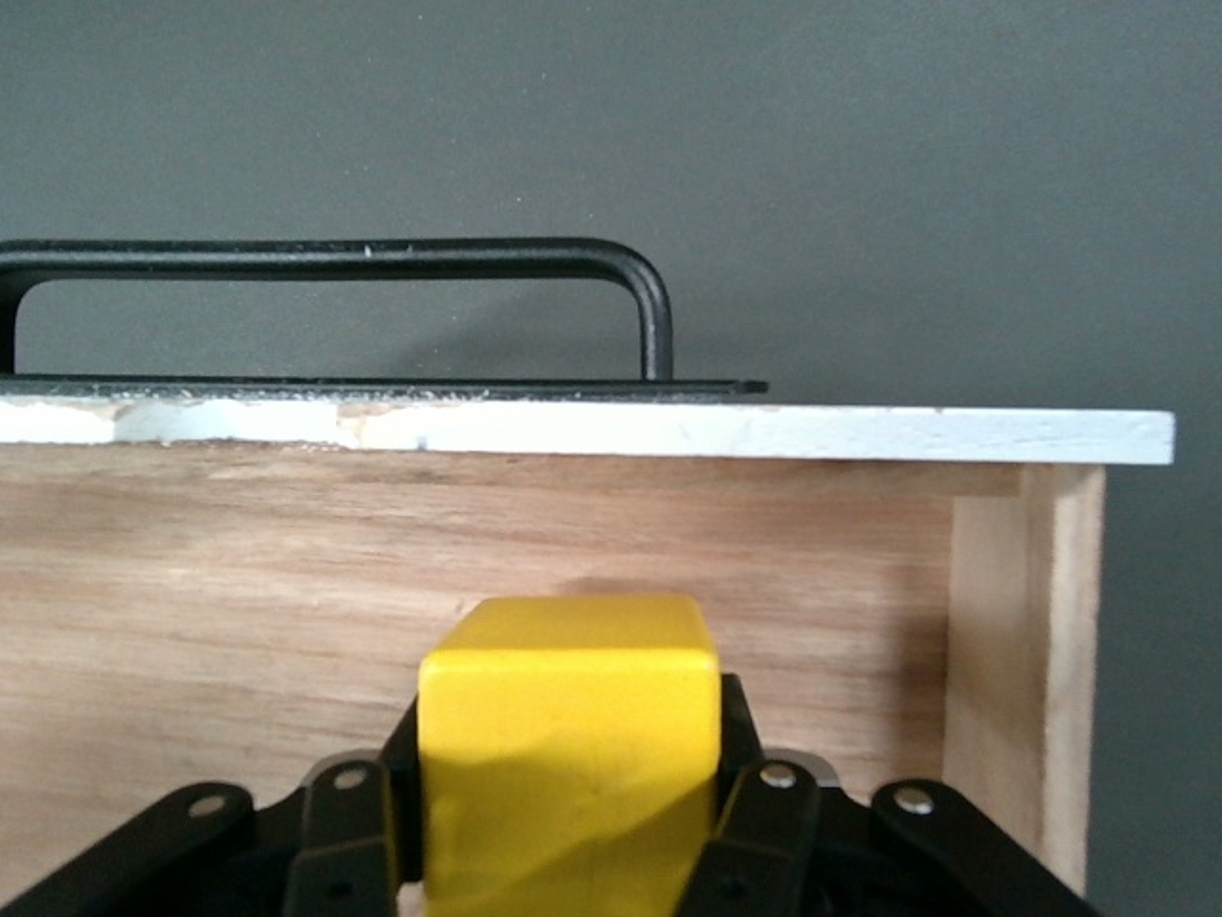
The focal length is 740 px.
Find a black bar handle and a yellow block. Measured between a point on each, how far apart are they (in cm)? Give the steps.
Black bar handle: at (379, 258), depth ≈ 15.4 cm
Yellow block: at (569, 711), depth ≈ 12.1 cm
Offset in the image plane ≈ 9.3 cm
Depth offset = 15.4 - 12.1 = 3.3 cm
Distance = √(offset in the image plane² + depth offset²) = √(9.3² + 3.3²) = 9.9 cm
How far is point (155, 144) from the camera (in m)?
0.30
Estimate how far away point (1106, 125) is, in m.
0.28
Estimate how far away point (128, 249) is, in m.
0.16
